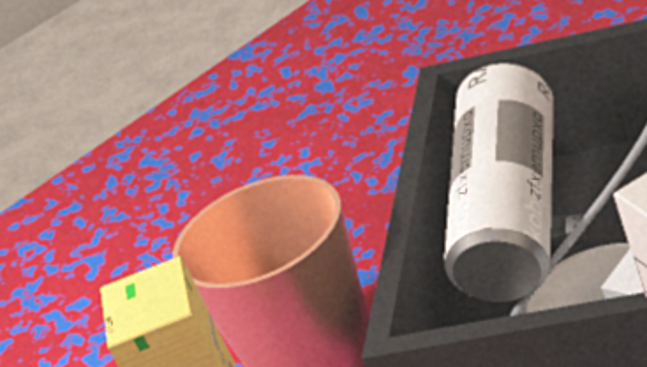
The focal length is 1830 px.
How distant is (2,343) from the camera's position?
1.139 metres

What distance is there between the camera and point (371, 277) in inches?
41.74

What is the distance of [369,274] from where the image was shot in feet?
3.490

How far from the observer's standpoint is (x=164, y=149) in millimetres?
1268

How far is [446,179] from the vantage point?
1.044 m

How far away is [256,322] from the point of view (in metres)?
0.931

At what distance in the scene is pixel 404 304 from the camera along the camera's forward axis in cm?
91.8

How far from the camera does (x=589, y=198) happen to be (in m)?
1.044
